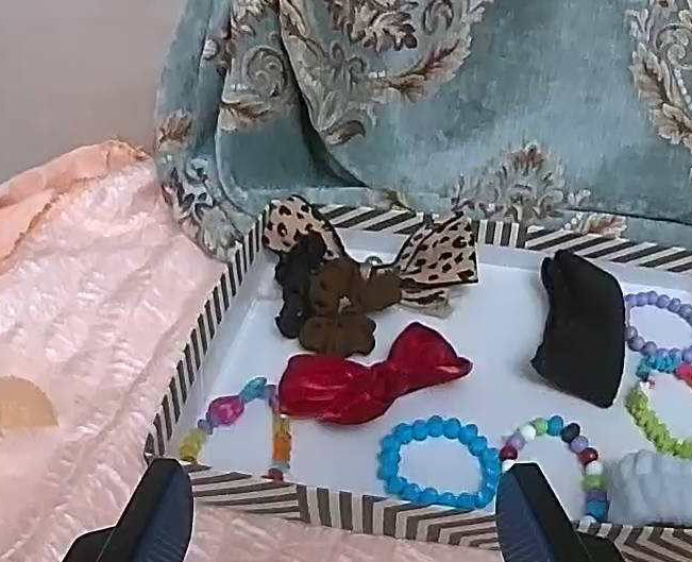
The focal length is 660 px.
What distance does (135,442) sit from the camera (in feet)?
1.054

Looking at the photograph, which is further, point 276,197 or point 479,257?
point 276,197

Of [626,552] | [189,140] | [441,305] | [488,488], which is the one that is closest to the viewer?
[626,552]

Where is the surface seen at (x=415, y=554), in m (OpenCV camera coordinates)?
(0.032, 0.126, 0.285)

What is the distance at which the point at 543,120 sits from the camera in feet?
1.541

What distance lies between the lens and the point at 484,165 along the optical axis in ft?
1.596

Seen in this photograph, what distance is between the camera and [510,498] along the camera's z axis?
0.109 meters

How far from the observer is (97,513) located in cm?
28.1

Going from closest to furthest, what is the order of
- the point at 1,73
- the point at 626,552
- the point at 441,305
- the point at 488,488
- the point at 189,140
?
the point at 626,552 → the point at 488,488 → the point at 441,305 → the point at 189,140 → the point at 1,73

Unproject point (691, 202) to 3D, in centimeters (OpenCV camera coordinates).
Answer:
(26.1, -6.3, 44.7)

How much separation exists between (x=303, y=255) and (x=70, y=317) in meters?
0.170

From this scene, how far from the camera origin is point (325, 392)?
1.119 ft

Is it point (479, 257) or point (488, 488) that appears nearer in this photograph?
point (488, 488)

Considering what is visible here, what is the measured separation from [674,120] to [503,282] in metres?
0.184

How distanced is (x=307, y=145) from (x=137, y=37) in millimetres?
200

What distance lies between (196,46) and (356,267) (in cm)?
22.1

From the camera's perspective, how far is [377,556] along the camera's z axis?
28.4cm

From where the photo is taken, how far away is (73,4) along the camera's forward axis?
1.791 feet

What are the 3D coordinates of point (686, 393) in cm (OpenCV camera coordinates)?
(20.7, 6.6, 35.7)

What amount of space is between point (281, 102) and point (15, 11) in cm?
31.8

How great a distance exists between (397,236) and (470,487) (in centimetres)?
19.6

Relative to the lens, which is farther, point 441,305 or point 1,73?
point 1,73

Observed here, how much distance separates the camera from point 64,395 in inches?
14.76
